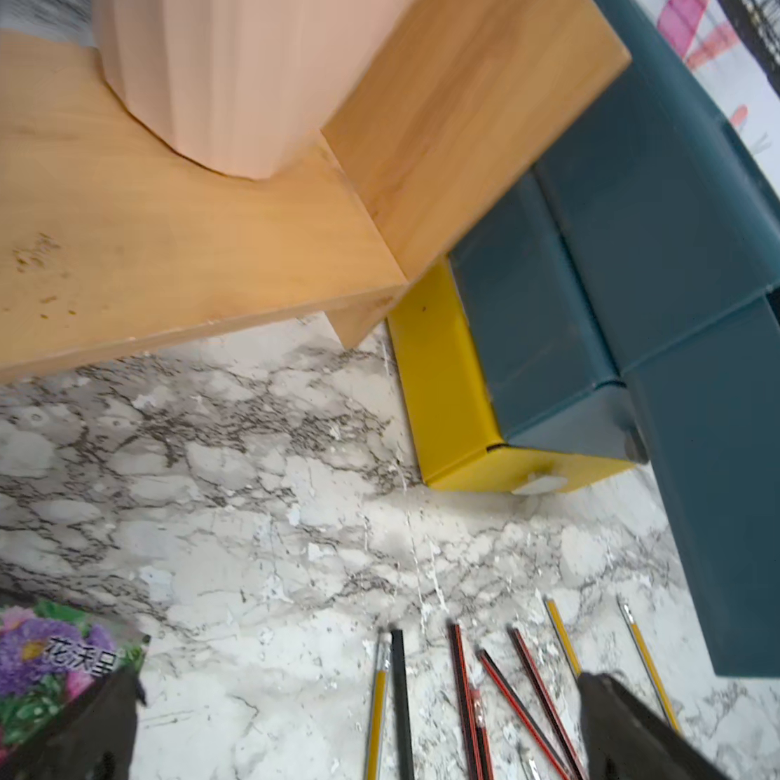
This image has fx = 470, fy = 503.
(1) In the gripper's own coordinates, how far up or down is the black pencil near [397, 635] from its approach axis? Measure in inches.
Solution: 5.4 down
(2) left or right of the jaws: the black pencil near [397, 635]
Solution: right
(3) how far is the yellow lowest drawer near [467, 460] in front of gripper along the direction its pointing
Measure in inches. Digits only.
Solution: 8.0
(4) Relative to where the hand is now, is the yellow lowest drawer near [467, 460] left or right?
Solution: right
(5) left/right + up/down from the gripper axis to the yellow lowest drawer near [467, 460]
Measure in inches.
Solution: 2.9 right and 2.7 down
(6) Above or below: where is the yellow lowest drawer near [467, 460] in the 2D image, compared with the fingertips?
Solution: above
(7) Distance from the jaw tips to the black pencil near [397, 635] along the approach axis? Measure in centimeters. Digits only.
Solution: 13.3
